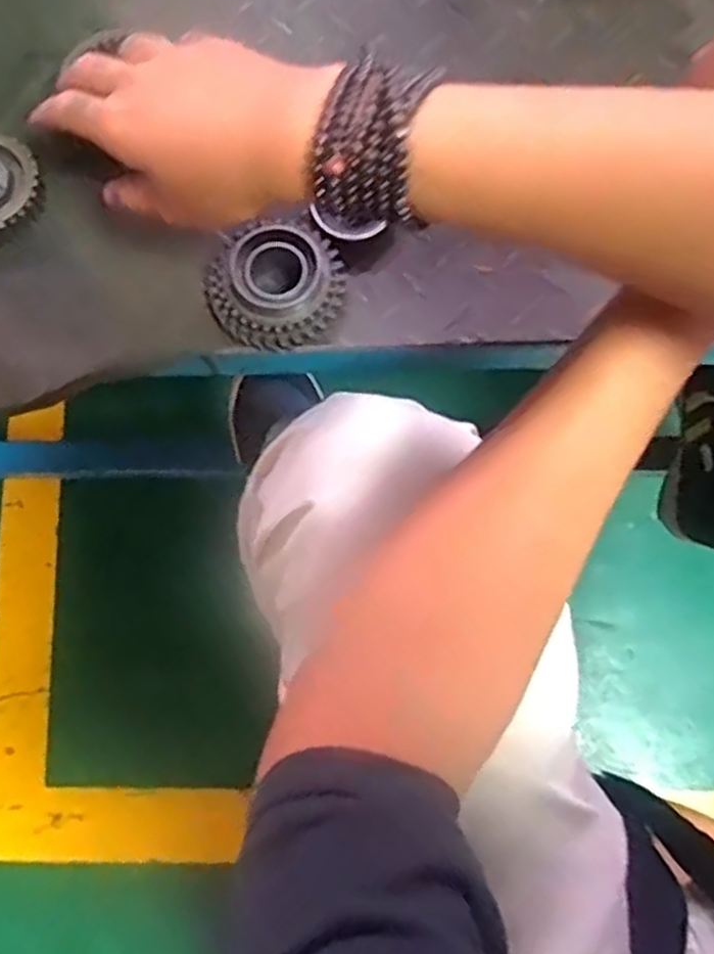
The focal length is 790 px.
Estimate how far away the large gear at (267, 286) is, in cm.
46.3
